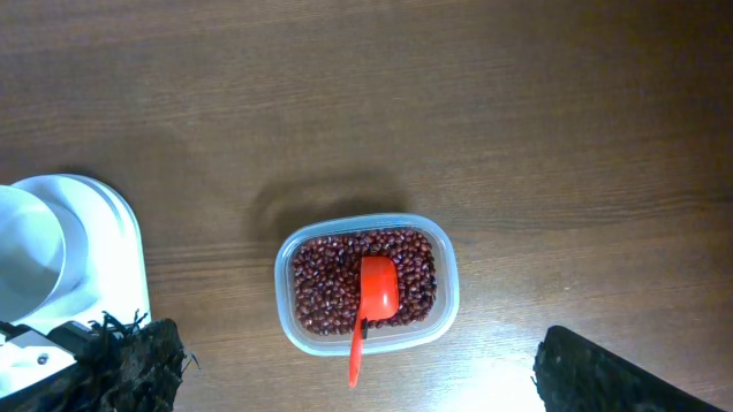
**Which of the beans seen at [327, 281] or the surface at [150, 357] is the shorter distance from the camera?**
The surface at [150, 357]

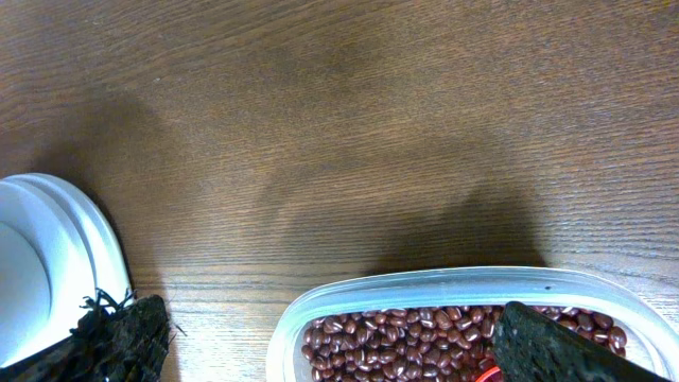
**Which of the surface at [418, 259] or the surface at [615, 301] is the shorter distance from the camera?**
The surface at [615, 301]

